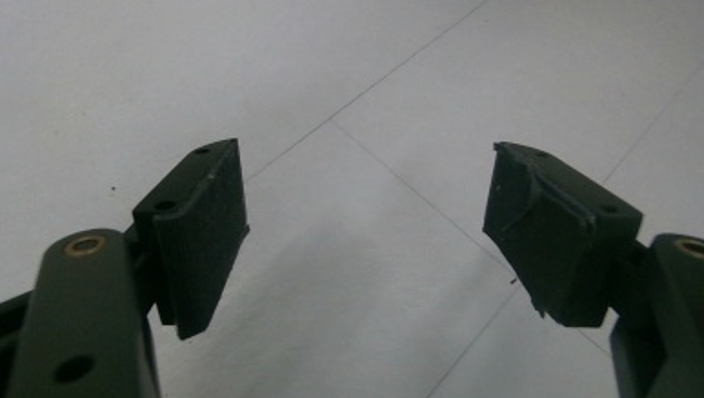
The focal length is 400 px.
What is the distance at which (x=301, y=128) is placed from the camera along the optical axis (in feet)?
0.51

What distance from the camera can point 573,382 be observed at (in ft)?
0.39

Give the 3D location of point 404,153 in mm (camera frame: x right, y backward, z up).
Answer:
(20, -153, 17)

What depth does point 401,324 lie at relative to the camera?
0.12 m

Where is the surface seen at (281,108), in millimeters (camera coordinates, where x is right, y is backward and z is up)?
(-29, -161, 37)

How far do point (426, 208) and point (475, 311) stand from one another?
39 mm

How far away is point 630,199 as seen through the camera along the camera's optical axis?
0.481 feet

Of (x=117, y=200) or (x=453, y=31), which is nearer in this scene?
(x=117, y=200)

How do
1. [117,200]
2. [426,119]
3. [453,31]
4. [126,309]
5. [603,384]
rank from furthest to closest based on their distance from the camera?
[453,31] → [426,119] → [117,200] → [603,384] → [126,309]

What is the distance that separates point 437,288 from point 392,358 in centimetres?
2.7

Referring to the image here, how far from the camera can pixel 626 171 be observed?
6.00 inches

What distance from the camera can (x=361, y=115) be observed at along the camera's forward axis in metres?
0.16

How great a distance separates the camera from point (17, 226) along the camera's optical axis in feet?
0.43

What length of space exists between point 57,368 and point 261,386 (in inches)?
2.83

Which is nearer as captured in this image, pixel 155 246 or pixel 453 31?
pixel 155 246

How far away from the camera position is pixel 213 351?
117 millimetres

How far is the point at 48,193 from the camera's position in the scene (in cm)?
13.8

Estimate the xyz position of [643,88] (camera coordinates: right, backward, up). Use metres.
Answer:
(0.125, -0.172, 0.048)

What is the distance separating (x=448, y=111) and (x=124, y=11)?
0.516 feet

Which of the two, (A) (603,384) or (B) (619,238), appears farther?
(A) (603,384)

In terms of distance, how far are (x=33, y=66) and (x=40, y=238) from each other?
0.279 ft

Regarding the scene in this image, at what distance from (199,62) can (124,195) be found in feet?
0.22

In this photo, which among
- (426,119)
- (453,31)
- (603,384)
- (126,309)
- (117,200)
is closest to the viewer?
(126,309)
